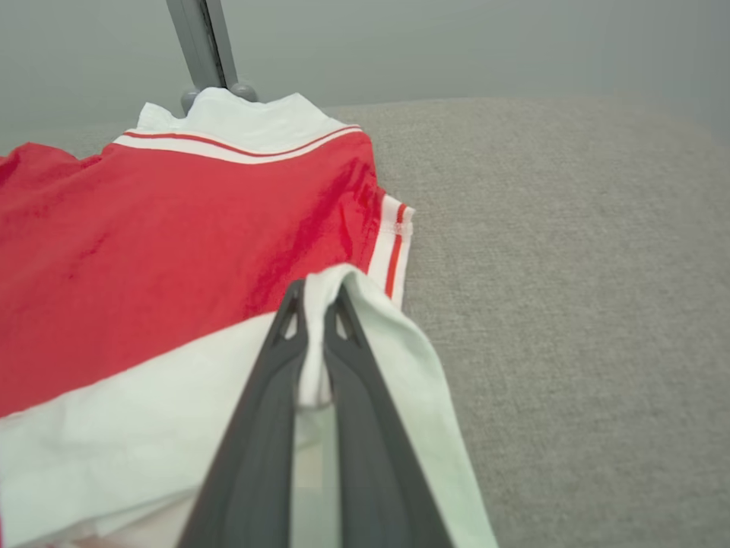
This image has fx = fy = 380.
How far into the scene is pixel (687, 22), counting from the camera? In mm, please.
511 millimeters.

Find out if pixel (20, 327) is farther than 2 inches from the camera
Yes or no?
Yes.

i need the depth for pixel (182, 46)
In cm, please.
46.3 centimeters.

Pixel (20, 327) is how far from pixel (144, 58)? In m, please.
0.479 meters.

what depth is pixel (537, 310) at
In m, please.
0.170 meters.

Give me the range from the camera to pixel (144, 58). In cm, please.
46.4 centimeters.

